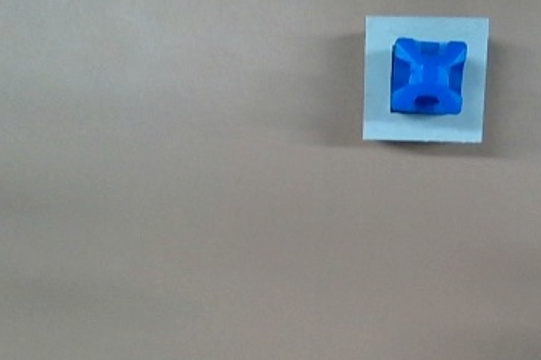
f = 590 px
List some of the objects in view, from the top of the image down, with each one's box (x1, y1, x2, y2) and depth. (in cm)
1. light blue square block: [363, 15, 489, 143], 45.1 cm
2. blue plastic block: [390, 37, 467, 115], 41.6 cm

